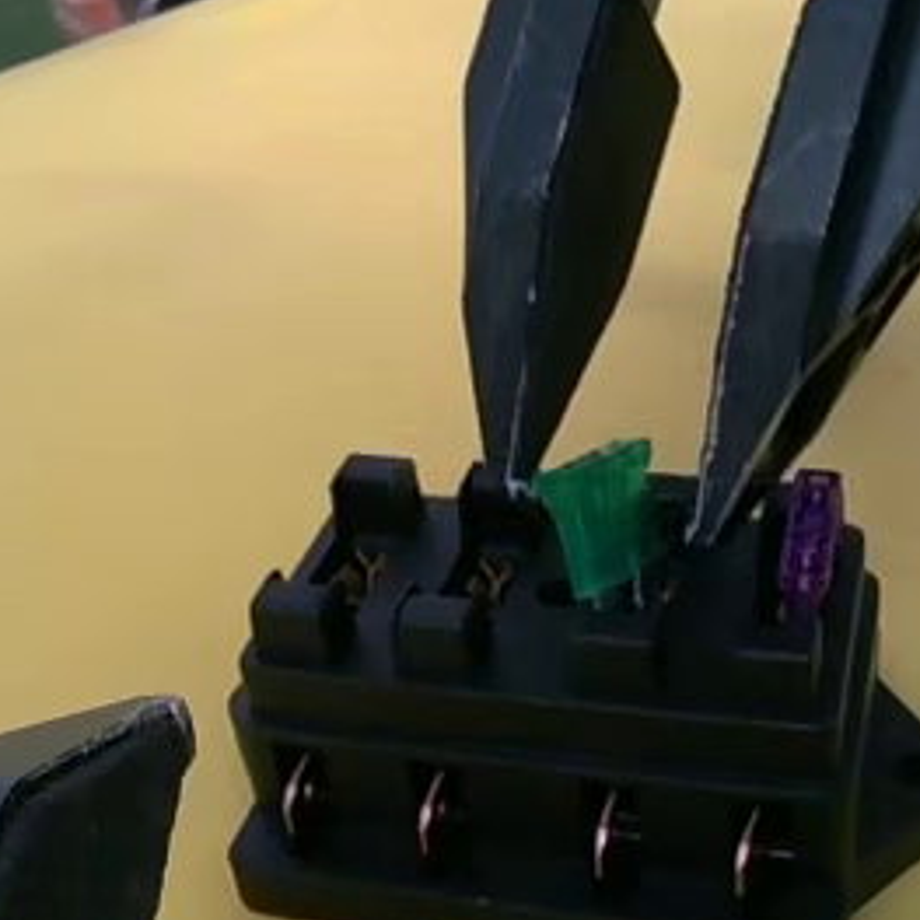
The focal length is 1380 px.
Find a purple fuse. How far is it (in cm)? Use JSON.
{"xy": [820, 498], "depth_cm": 13.5}
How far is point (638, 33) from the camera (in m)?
0.14
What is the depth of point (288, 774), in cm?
14.6
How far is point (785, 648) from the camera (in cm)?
12.4
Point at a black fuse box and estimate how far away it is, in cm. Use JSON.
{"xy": [673, 785], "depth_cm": 13.1}
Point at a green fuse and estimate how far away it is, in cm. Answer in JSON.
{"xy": [603, 498], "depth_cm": 13.3}
